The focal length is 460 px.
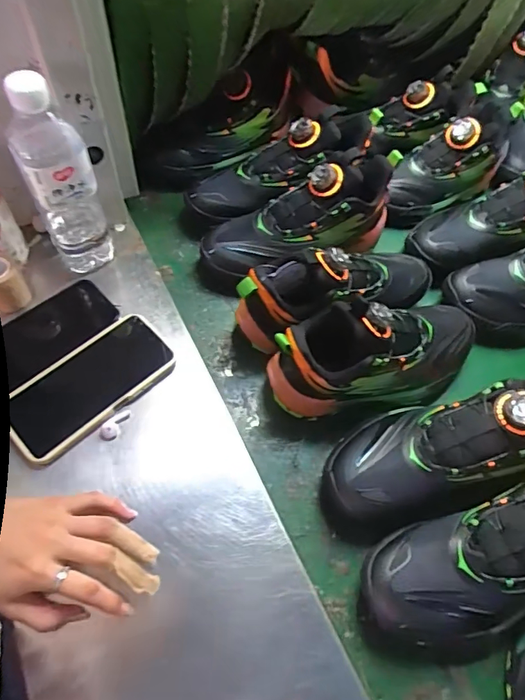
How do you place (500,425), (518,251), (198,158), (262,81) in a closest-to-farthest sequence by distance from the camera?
(500,425), (518,251), (198,158), (262,81)

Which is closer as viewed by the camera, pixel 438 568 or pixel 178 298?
pixel 438 568

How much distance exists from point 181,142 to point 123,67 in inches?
5.06

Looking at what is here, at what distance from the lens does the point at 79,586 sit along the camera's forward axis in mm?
358

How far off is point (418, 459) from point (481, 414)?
0.073 m

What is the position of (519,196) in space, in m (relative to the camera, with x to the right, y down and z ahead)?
(0.321, -0.192, 0.573)

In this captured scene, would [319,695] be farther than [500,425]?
No

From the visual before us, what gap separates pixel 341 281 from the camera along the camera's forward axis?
0.475 meters

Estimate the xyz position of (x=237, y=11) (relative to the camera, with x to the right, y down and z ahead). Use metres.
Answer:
(-0.026, -0.360, 0.487)

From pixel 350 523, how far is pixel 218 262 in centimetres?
32.8

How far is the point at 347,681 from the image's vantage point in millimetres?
372

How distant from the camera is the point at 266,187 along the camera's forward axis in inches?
22.69

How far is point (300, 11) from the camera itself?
1.802ft

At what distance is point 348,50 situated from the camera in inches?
27.45

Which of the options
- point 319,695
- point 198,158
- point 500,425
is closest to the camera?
point 319,695

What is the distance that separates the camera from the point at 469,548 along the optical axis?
0.389 metres

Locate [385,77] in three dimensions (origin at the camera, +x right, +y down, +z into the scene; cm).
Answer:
(18.6, -41.1, 69.3)

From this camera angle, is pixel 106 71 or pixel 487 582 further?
pixel 106 71

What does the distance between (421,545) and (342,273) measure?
10.53 inches

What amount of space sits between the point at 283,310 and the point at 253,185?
19.7 cm

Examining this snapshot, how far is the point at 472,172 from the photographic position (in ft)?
2.078

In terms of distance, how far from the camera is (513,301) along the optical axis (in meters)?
0.557

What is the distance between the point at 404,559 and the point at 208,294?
0.364 m
